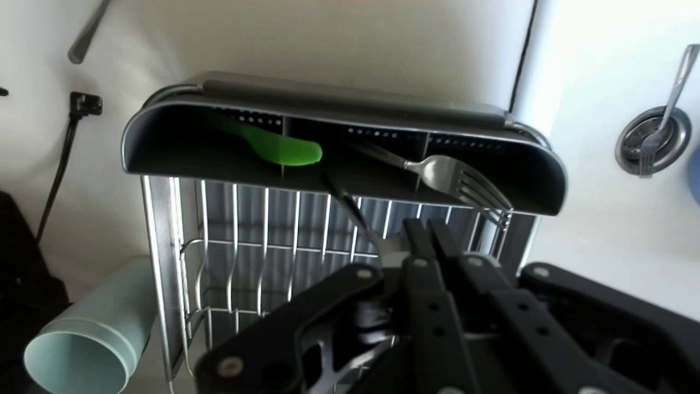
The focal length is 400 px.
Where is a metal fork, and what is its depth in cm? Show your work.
Pixel: (448, 175)
Endpoints: (426, 184), (442, 155)
Size in pixels = √((442 − 426)² + (184 − 155)²) = 33 px
Actual size ≈ 2.2 cm
Depth = focal length × actual size ÷ size in pixels = 400 × 2.2 ÷ 33 = 26.7 cm
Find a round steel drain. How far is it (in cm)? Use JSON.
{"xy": [642, 125], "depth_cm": 61.7}
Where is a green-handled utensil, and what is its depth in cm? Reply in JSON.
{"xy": [280, 149], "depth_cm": 26.8}
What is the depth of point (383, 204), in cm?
41.1
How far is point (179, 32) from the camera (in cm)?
37.2
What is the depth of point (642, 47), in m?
0.561
